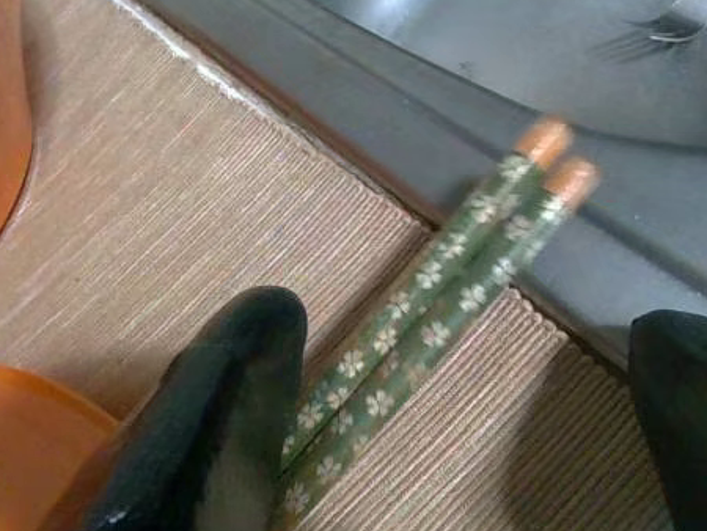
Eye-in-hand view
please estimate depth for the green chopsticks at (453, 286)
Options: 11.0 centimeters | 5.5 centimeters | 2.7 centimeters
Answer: 11.0 centimeters
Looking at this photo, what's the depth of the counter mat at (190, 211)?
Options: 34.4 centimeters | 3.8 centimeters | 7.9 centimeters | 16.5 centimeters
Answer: 16.5 centimeters
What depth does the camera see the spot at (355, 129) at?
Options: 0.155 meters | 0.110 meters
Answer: 0.155 meters
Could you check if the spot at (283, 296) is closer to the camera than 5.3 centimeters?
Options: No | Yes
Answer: No
